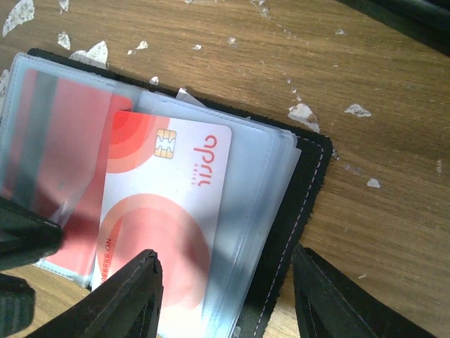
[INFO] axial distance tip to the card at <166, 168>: 0.028 metres
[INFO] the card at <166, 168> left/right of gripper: left
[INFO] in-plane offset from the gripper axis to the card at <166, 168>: left by 0.024 metres / up by 0.024 metres
